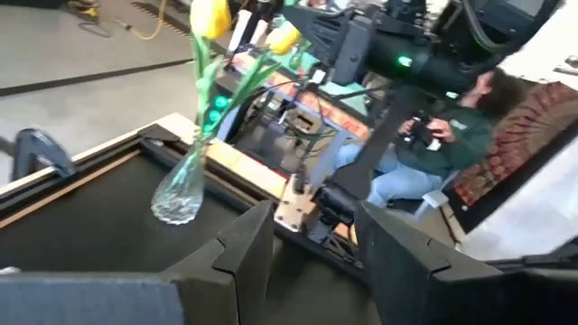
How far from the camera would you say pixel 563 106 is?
8.227 ft

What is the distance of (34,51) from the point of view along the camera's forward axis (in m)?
2.165

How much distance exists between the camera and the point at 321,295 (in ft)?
1.539

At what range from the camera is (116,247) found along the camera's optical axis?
36.9 cm

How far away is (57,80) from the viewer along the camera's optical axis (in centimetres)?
202.5

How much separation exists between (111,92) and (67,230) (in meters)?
2.259

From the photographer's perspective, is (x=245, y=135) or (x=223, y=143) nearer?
(x=223, y=143)

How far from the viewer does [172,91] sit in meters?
2.726

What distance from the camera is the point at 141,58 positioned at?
116.06 inches

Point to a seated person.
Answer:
(452,127)

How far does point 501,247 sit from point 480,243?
21.7 centimetres

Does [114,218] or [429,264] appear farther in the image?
[114,218]

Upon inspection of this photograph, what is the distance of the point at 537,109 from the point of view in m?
2.720

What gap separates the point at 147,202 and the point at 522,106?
11.765 ft

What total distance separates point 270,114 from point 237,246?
8.699ft

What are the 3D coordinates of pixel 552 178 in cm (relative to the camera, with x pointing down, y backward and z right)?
(10.5, -228.6, 206.3)

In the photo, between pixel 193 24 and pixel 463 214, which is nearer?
pixel 193 24

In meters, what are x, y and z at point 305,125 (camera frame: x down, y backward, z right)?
(-0.362, -2.713, 0.137)
